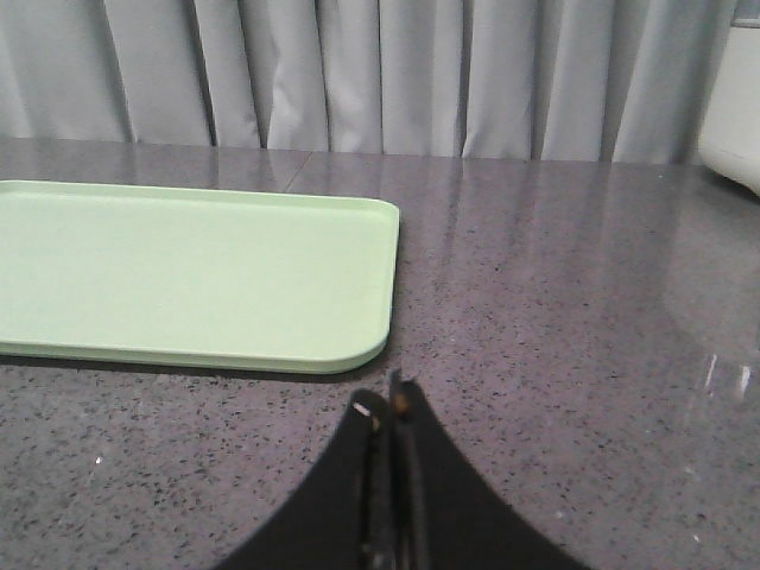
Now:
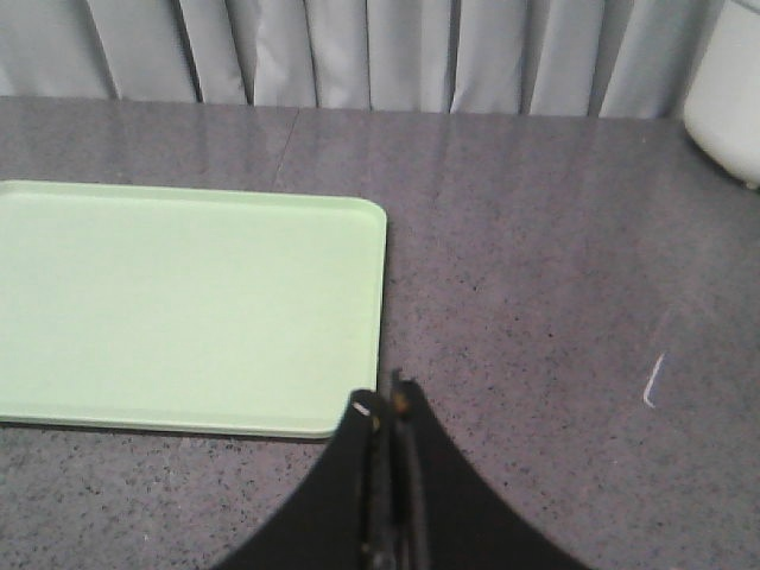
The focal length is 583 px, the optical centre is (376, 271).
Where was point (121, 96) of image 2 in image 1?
[137, 139]
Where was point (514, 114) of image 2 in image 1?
[526, 159]
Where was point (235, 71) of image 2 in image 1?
[251, 115]
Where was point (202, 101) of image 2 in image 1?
[216, 144]
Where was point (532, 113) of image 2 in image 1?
[544, 158]
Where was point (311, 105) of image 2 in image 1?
[324, 149]
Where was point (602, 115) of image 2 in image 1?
[615, 160]
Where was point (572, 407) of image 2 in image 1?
[620, 361]
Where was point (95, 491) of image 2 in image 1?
[45, 417]
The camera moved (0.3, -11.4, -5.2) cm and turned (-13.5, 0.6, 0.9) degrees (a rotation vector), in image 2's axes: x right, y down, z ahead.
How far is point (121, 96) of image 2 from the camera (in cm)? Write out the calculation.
Same point in image 1: (137, 139)
Lens distortion: small
Corrected for the turn = (137, 139) rotated by (13.5, -0.6, -0.9) degrees = (105, -13)
Parallax in y = -13 - 96 = -109 px
Pixels from centre = -13 - 271 = -284 px
Depth = (focal length * move down - pixels from centre * move ahead) / parallax = (583 * (-11.4) - (-284) * (-5.2)) / (-109) = (-6646.2 - 1476.8) / (-109) = -8123 / (-109) = 74.5 cm
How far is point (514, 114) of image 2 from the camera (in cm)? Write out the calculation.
Same point in image 1: (526, 159)
Lens distortion: small
Corrected for the turn = (526, 159) rotated by (13.5, -0.6, -0.9) degrees = (528, 5)
Parallax in y = 5 - 114 = -109 px
Pixels from centre = 5 - 271 = -266 px
Depth = (focal length * move down - pixels from centre * move ahead) / parallax = (583 * (-11.4) - (-266) * (-5.2)) / (-109) = (-6646.2 - 1383.2) / (-109) = -8029.4 / (-109) = 73.7 cm
